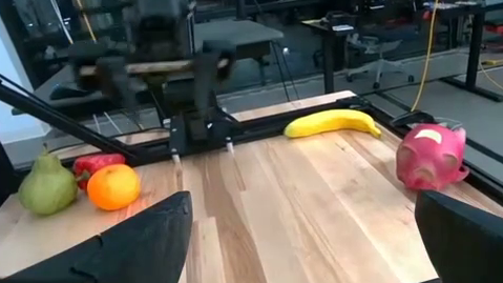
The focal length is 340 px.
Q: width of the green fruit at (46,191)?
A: 2.9 inches
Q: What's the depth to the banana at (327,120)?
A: 27.1 inches
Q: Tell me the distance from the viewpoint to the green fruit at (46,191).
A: 20.6 inches
